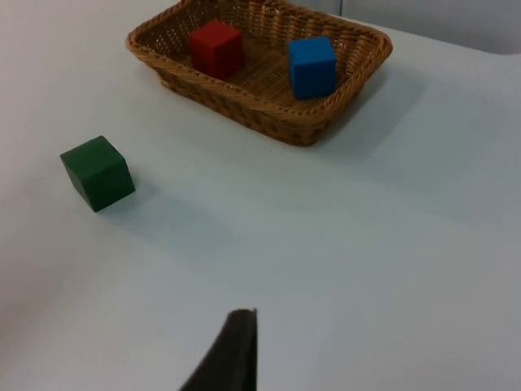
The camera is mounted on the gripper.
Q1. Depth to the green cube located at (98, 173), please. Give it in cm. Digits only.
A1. 49.4

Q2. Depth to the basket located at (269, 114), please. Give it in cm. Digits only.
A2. 53.0

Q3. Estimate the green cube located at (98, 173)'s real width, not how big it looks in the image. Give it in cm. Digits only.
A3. 6.1

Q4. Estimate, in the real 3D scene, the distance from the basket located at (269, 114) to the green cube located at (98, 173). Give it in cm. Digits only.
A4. 18.5

